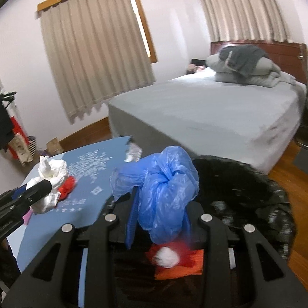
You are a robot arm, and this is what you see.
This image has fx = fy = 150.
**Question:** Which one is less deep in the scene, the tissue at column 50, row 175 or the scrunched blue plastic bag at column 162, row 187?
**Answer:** scrunched blue plastic bag

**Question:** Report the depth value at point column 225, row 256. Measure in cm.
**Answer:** 4.6

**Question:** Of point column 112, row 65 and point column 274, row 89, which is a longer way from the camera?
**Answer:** point column 112, row 65

